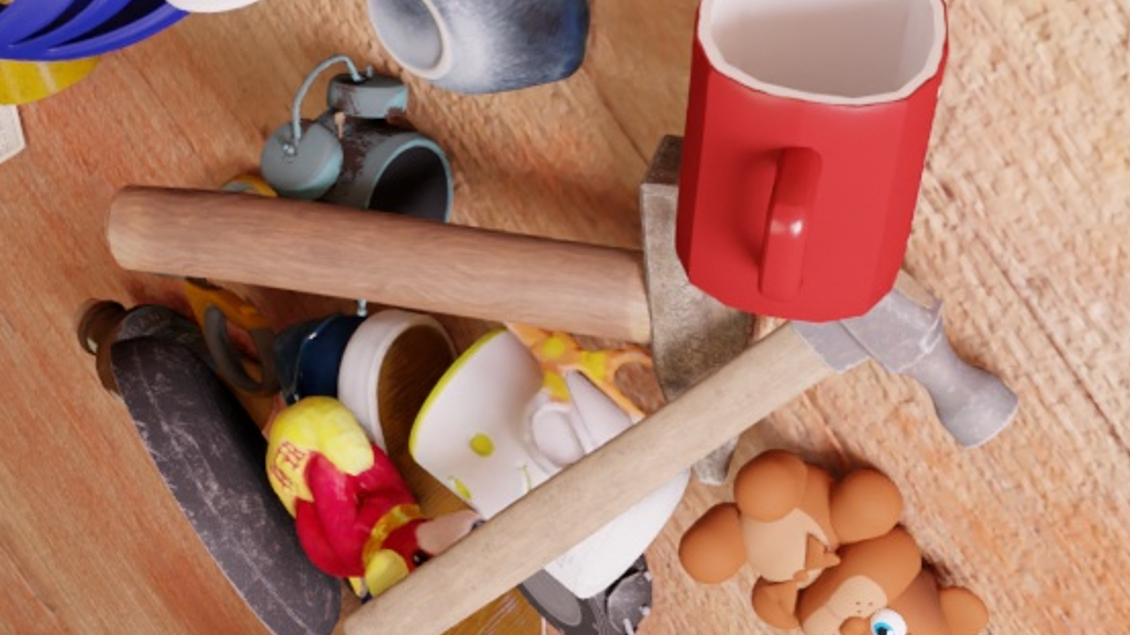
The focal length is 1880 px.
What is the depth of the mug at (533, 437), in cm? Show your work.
Opposite edges: (447, 369), (651, 544)
Actual size parallel to the image plane ≈ 12.5 cm
Apparent size = √((651 - 447)² + (544 - 369)²) = 269 px
Distance = focal length × actual size / apparent size = 1880 × 12.5 / 269 = 87.4 cm
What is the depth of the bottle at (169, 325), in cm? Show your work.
Opposite edges: (76, 339), (274, 387)
Actual size parallel to the image plane ≈ 13.0 cm
Apparent size = √((274 - 76)² + (387 - 339)²) = 204 px
Distance = focal length × actual size / apparent size = 1880 × 13.0 / 204 = 119.8 cm
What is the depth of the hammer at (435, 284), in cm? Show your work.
Opposite edges: (107, 246), (679, 196)
Actual size parallel to the image plane ≈ 24.7 cm
Apparent size = √((679 - 107)² + (246 - 196)²) = 574 px
Distance = focal length × actual size / apparent size = 1880 × 24.7 / 574 = 80.9 cm
